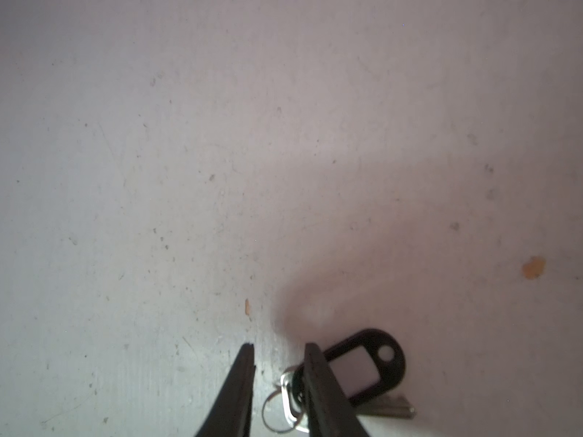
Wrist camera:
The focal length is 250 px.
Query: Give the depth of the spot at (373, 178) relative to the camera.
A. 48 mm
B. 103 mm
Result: B. 103 mm
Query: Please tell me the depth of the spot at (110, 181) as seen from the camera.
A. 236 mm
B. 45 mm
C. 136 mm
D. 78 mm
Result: C. 136 mm
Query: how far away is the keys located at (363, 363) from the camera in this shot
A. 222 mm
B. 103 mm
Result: B. 103 mm
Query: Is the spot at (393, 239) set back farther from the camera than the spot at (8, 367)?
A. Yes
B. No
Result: B. No
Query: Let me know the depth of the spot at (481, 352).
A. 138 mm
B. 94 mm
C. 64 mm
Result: B. 94 mm
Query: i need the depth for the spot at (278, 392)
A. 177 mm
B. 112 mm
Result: B. 112 mm
